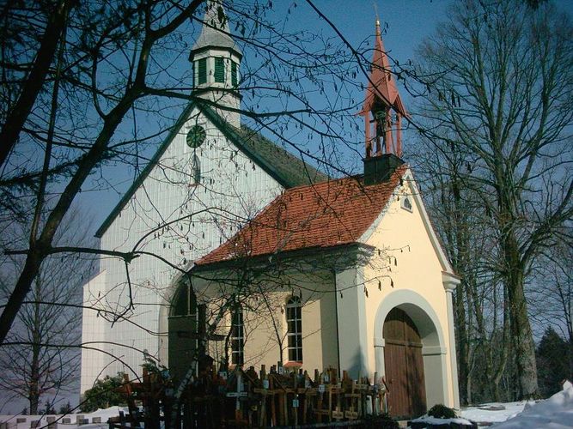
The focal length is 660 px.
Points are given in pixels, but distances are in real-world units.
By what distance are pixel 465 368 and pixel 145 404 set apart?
873 inches

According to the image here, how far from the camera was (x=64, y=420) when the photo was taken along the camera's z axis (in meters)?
17.5

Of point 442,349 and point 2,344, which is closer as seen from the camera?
point 2,344

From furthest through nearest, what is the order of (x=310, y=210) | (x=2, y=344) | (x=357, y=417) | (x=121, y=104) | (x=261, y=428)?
(x=310, y=210) > (x=357, y=417) > (x=261, y=428) > (x=121, y=104) > (x=2, y=344)

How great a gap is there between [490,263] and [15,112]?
18832 mm

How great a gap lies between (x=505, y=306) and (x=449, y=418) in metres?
12.3

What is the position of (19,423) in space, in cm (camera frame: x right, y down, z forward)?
(-611, 478, 1503)

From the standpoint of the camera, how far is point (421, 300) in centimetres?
1752

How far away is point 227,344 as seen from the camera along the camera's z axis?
402 inches

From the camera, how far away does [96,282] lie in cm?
2203

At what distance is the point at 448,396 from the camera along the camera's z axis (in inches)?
714

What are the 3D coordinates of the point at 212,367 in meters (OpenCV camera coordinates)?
(-1.22, 2.53, 10.85)

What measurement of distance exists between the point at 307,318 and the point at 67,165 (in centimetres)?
1048

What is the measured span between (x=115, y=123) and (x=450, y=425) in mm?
11259

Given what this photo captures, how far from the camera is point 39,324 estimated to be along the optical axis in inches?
375

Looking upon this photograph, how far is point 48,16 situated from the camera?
4402 mm

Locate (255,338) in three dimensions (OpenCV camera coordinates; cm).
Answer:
(-76, 307, 1625)

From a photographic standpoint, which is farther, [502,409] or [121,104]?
[502,409]

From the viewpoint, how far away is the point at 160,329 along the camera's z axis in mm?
19531

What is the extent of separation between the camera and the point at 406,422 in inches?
651

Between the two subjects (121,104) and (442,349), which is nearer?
(121,104)

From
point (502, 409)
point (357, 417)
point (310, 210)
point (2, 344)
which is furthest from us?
point (502, 409)

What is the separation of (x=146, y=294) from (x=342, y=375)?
877cm
